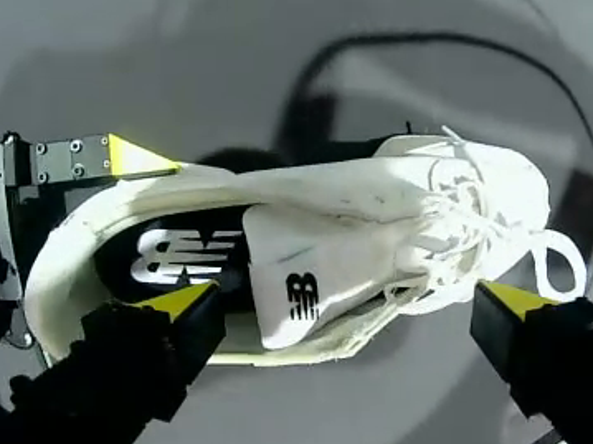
**Question:** What distance separates the spot at pixel (225,235) from the camera? Give it in centimeters.
**Answer:** 17.0 cm

**Question:** Estimate how far from the lens the dark insole @ (167,261) is. Give it in centimeters.
**Answer:** 16.9 cm

**Question:** Need the closer of the spot at pixel (398,28) and the spot at pixel (375,357) to the camera.
**Answer:** The spot at pixel (398,28)

**Question:** How far would I have to move to get from the dark insole @ (167,261) to the spot at pixel (227,25) in a straight line? Give it in centimeters.
**Answer:** 14.5 cm

**Question:** how far the spot at pixel (220,99) from the spot at pixel (225,235)
Give it in centimeters.
**Answer:** 8.5 cm

**Question:** If you measured straight from the spot at pixel (398,28) to the spot at pixel (294,4) with a ruler, what would you get? Give it in centimeters.
**Answer:** 7.6 cm

**Question:** Not the pixel distance, the real one: how far is the spot at pixel (375,357) from the spot at pixel (166,192)? Give it in centimeters.
**Answer:** 19.3 cm

**Question:** The spot at pixel (166,192) nearer to the lens than the spot at pixel (220,99)? Answer yes or no.
**Answer:** Yes

